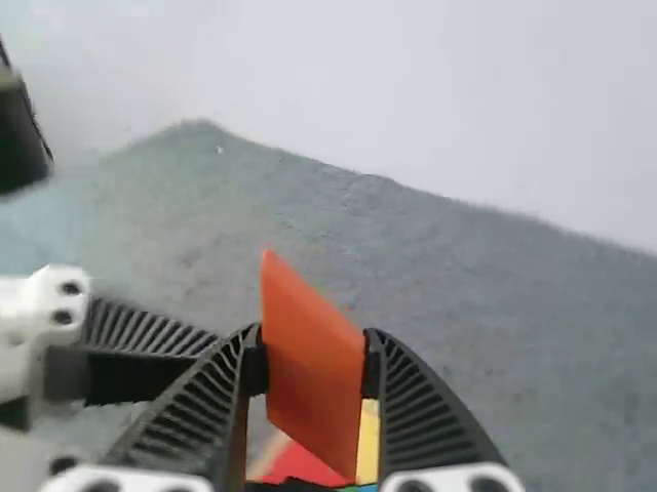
Query: Is point [439, 334] nearer to the camera than point [176, 408], or the other way round?
Result: Point [176, 408]
Query: distance camera point [386, 36]
Result: 52 cm
Query: Work out whether point [348, 459] or point [170, 31] is the more distant one.
Result: Point [170, 31]
Query: Give the depth of point [571, 226] relative to the camera.
Result: 51 cm
Query: Compute the depth of point [575, 123] in camera coordinates.
Result: 45 cm
